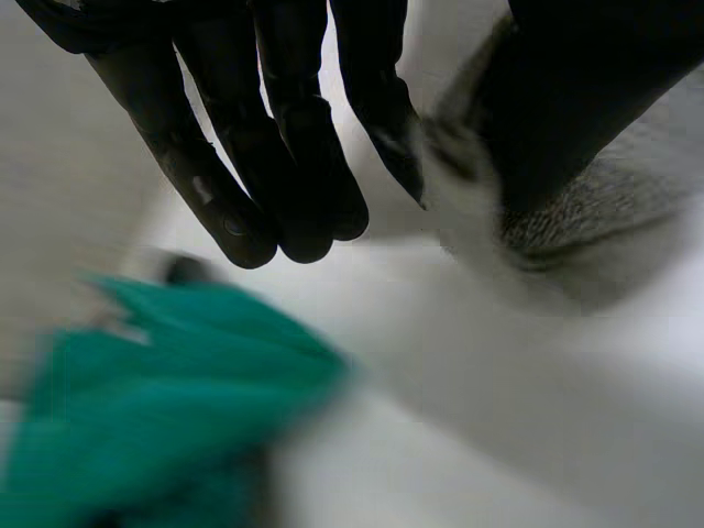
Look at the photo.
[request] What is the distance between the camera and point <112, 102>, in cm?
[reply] 56.2 cm.
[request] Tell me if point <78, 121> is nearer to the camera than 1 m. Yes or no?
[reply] Yes.
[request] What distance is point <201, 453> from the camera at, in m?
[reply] 0.229 m.
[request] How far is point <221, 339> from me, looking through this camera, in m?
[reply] 0.288 m.
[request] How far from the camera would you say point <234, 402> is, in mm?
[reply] 233 mm.
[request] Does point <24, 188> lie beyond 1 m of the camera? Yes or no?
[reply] No.
